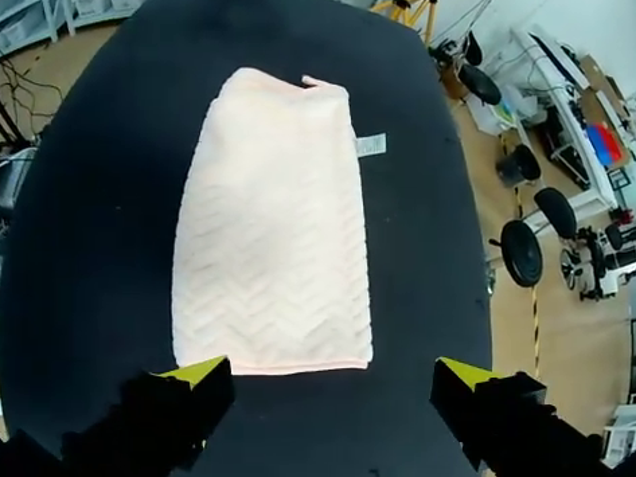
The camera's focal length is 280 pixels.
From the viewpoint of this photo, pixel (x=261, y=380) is 9.9 inches away.
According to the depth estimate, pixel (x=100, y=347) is 8.4 inches from the camera.
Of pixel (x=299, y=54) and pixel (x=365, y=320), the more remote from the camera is pixel (x=299, y=54).
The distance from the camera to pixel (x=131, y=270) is 9.8 inches.
